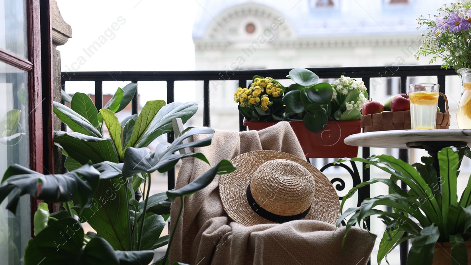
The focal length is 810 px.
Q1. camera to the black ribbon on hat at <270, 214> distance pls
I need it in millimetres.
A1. About 2432 mm.

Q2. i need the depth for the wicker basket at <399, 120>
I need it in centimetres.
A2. I'd say 241.3 cm.

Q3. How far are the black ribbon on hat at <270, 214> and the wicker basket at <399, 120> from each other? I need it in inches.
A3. I'd say 18.7 in.

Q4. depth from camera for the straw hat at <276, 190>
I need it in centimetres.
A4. It's 240.3 cm away.

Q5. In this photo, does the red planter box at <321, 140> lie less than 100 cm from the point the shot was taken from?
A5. no

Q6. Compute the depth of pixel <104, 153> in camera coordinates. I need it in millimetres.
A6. Approximately 2313 mm.

